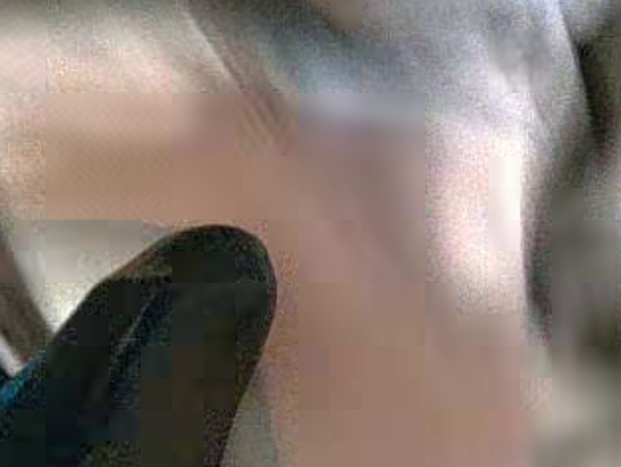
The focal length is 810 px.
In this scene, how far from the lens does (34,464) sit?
0.064 metres

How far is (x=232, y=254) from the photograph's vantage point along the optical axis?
0.306ft

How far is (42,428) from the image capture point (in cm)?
6.6

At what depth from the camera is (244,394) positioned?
111 millimetres
